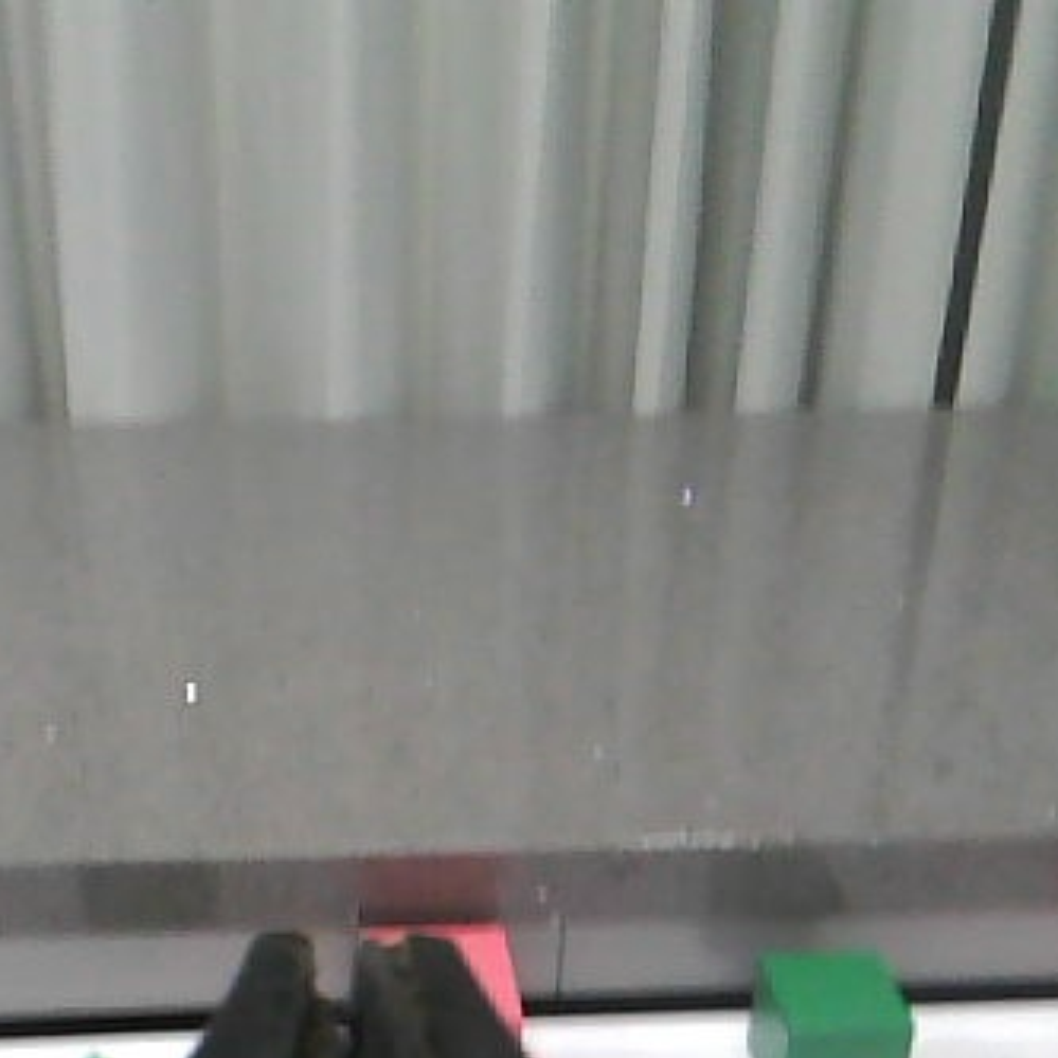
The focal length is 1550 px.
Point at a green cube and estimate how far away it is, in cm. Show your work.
Pixel: (830, 1018)
Endpoints: (750, 1037), (912, 1031)
Size in pixels = √((912 - 750)² + (1037 - 1031)²) = 162 px
Physical size ≈ 6.6 cm
Distance from the camera = focal length · physical size / size in pixels = 1550 · 6.6 / 162 = 63.1 cm
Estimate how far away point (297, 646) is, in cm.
81.1
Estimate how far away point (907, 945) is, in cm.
67.8
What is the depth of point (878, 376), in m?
1.219
